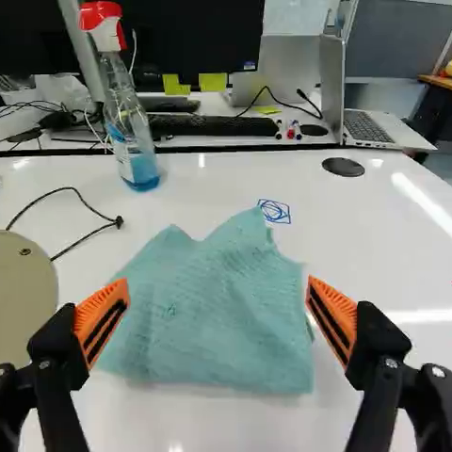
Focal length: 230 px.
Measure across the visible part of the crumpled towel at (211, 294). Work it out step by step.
Actual size: about 17.2 cm
Edges: (204, 384), (217, 227)
Size in the image = sqrt((217 - 204)^2 + (384 - 227)^2) = 158 px
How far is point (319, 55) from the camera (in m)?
0.663
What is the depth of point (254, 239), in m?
0.287
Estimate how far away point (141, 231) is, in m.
0.350
